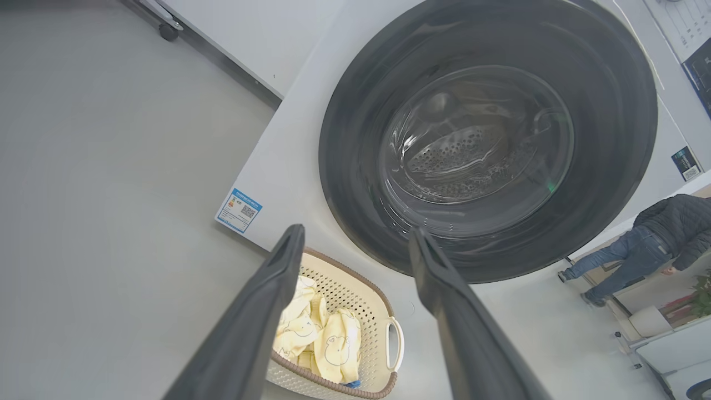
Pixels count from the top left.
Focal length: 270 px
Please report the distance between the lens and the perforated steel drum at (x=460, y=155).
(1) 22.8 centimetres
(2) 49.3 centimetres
2

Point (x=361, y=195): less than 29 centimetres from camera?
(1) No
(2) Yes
1

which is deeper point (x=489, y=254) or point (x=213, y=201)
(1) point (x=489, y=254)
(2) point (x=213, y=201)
2

